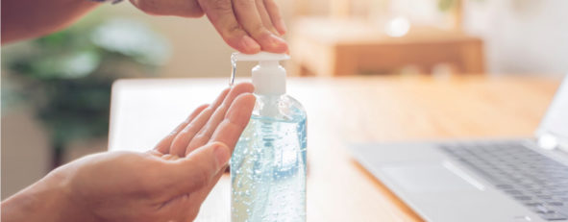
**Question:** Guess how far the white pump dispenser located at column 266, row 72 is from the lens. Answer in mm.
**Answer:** I'd estimate 788 millimetres.

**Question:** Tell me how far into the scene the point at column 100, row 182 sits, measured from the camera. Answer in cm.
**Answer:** Roughly 74.4 centimetres from the viewpoint.

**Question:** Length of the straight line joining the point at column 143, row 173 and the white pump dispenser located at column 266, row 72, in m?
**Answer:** Roughly 0.136 metres.

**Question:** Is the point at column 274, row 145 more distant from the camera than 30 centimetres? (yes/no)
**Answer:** Yes

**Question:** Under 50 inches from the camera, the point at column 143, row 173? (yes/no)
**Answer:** Yes

